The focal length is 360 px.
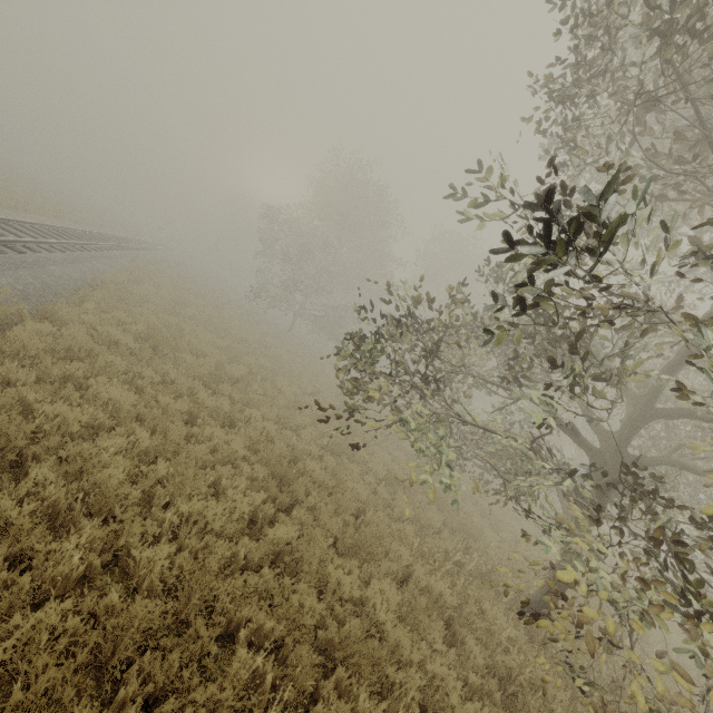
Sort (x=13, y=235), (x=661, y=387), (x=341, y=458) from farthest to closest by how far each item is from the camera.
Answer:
(x=13, y=235)
(x=341, y=458)
(x=661, y=387)

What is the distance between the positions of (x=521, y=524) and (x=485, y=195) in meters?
15.0

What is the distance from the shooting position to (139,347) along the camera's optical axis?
9.82m

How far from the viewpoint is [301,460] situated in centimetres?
932

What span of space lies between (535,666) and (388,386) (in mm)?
5198

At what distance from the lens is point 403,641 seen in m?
4.85

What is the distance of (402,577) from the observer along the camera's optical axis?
7.09 m

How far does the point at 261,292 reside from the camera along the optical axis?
107 ft

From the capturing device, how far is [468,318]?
26.3 feet

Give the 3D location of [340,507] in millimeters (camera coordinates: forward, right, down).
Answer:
(8039, -364, 3404)

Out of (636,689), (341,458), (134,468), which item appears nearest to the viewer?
(636,689)

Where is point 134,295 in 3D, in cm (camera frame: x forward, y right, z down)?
(1516, -945, -258)

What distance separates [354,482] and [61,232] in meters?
19.9

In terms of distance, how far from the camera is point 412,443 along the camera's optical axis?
828cm

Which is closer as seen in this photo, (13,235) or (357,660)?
(357,660)

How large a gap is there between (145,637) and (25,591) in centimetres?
116

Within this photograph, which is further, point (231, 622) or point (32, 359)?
point (32, 359)

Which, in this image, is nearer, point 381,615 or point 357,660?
point 357,660

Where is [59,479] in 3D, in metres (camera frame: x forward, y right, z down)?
(4.50, -3.74, 1.55)

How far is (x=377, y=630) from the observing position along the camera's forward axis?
5.36 metres

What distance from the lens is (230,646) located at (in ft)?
13.6

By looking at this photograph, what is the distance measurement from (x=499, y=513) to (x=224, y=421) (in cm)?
1157
